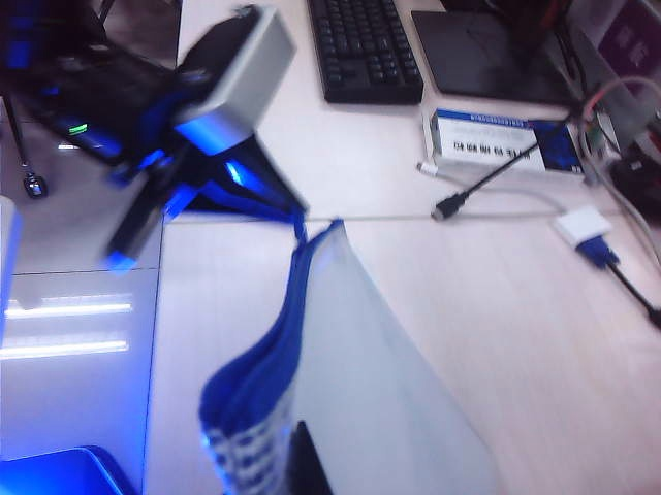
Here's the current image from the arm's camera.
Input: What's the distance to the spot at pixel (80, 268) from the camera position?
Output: 126.0 cm.
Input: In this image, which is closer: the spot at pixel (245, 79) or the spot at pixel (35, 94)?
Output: The spot at pixel (245, 79).
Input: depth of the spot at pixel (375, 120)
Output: 63.1 cm.
